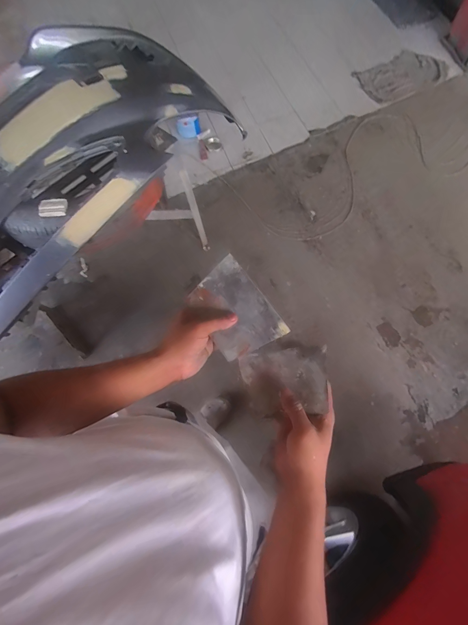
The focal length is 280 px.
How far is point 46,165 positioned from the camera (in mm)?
782

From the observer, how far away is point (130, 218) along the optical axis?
2.931 ft

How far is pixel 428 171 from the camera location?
6.516 feet

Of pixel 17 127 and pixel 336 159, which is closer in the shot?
pixel 17 127

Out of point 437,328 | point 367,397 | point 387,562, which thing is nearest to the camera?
point 387,562

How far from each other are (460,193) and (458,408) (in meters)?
1.418

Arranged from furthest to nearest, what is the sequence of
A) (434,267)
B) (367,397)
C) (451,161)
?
(451,161), (434,267), (367,397)

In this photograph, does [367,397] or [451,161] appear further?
[451,161]

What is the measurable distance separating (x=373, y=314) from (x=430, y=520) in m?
1.047

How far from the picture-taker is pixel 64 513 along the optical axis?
0.658ft

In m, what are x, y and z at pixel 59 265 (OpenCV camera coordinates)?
(-0.515, -0.139, 0.825)

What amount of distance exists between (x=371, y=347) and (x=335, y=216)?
2.918 ft

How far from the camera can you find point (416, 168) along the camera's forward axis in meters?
2.011

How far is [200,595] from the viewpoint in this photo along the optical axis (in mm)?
221

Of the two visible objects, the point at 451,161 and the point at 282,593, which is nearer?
the point at 282,593

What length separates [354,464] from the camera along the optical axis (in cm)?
126.7

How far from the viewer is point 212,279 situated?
425 millimetres

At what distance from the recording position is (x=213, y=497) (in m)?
0.323

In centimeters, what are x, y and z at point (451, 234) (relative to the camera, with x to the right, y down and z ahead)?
(139.8, -50.2, 179.8)

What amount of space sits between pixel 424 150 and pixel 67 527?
2732mm

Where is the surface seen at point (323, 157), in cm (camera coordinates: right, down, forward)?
(66.8, -116.1, 210.0)

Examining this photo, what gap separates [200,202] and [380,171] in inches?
52.00

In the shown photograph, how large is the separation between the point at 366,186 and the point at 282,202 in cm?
62.1
